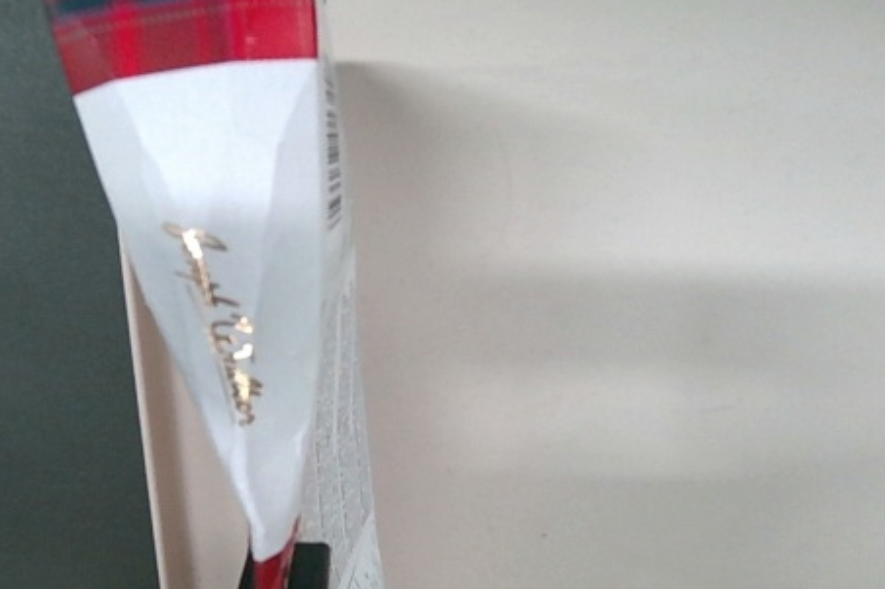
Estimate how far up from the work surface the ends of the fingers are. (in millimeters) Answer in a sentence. The tips are 97 millimetres up.
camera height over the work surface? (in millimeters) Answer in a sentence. The camera is at 245 millimetres.
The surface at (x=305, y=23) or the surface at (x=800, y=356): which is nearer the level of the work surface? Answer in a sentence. The surface at (x=800, y=356) is lower.
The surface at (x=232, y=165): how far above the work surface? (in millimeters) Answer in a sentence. It's 123 millimetres up.
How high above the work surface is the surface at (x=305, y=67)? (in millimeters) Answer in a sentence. It's 120 millimetres up.
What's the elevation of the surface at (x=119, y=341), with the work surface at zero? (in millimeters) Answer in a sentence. It's 0 millimetres up.
